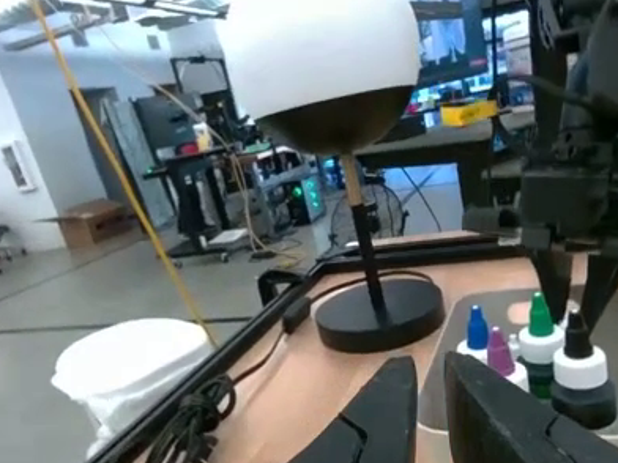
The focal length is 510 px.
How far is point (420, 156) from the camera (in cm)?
123.6
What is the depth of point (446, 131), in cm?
130.1
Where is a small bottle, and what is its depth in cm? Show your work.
Pixel: (582, 385)
Edges: (554, 370), (607, 370)
Apparent span = 607 - 554 = 53 px
True span ≈ 2.8 cm
Depth = focal length × true span / apparent span = 510 × 2.8 / 53 = 26.9 cm
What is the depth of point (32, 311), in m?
3.79
